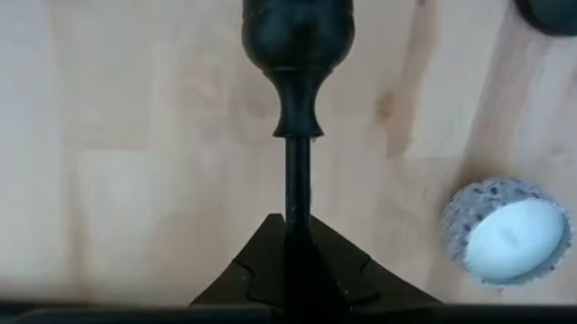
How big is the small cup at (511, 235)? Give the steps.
Physical span ~ 7.3 cm
Edges: (457, 192), (553, 269)
Span in pixels = sqrt((553 - 457)**2 + (269 - 192)**2) = 123 px
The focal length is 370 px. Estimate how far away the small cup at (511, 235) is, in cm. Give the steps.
Distance from the camera = focal length * physical span / span in pixels = 370 * 7.3 / 123 = 22.0 cm
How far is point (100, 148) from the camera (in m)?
0.225
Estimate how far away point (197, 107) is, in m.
0.215
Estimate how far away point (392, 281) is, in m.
0.065
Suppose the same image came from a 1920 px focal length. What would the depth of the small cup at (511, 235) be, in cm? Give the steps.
Distance from the camera = focal length * physical span / span in pixels = 1920 * 7.3 / 123 = 114.0 cm
